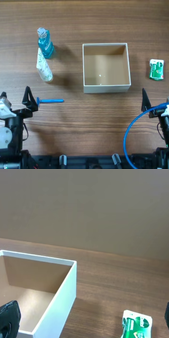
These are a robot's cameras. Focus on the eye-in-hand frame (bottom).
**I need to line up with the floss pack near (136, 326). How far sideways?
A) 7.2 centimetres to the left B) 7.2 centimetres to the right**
B)

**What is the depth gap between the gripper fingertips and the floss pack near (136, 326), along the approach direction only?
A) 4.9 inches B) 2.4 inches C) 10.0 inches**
A)

